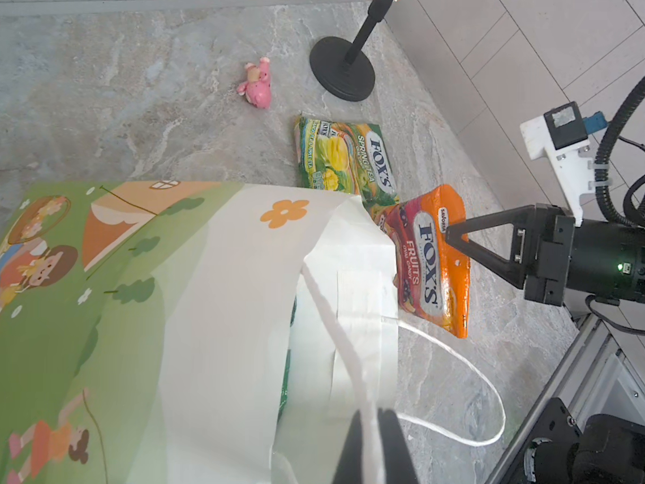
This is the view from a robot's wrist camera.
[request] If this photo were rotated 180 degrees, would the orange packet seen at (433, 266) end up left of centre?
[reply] yes
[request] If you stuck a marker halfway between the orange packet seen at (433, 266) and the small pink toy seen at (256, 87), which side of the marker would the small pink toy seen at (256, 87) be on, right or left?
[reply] left
